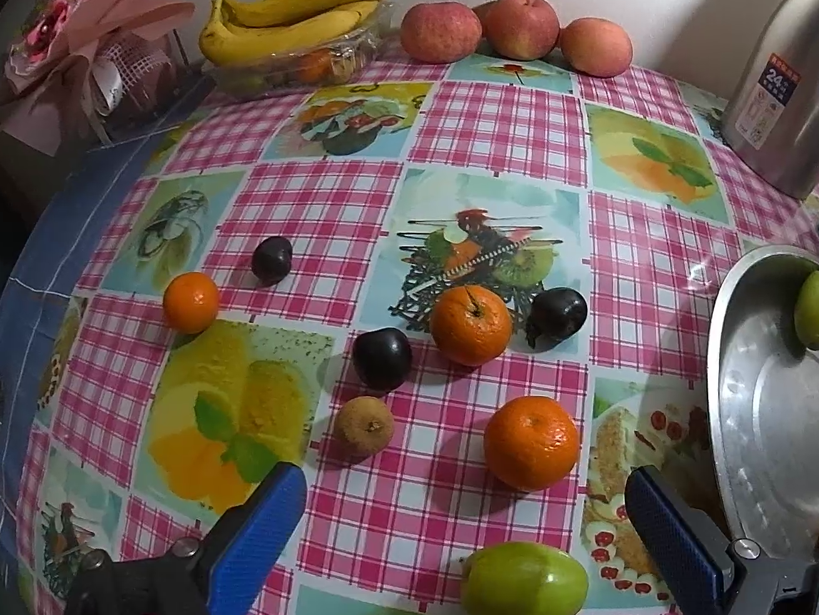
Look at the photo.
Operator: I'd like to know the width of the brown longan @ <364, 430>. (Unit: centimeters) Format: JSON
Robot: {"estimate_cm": 2.8}
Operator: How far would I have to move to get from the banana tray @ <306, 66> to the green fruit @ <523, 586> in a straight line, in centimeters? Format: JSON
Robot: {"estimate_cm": 41.8}
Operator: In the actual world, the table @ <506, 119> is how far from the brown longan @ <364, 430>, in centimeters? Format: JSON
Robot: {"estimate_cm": 24.6}
